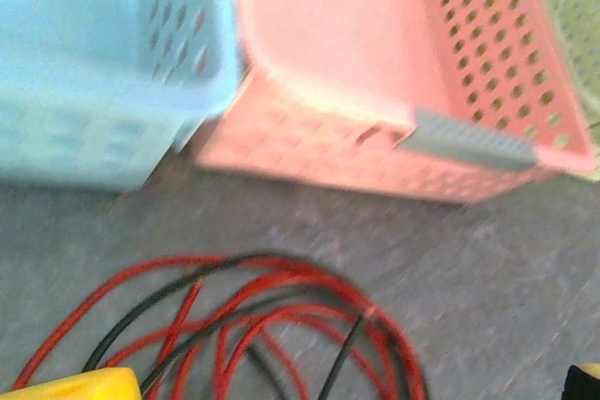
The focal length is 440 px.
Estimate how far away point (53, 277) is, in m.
0.151
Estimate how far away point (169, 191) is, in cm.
18.5
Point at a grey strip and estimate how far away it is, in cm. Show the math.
Location: (446, 137)
Edges: (465, 161), (473, 124)
Span in the image = √((473 - 465)² + (161 - 124)²) = 38 px
Physical span ≈ 1.5 cm
Depth = focal length · physical span / span in the image = 440 · 1.5 / 38 = 17.4 cm
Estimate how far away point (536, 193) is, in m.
0.362
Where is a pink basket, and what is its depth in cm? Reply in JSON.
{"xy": [413, 79], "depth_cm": 30.9}
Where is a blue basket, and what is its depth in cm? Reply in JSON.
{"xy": [116, 56], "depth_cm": 18.8}
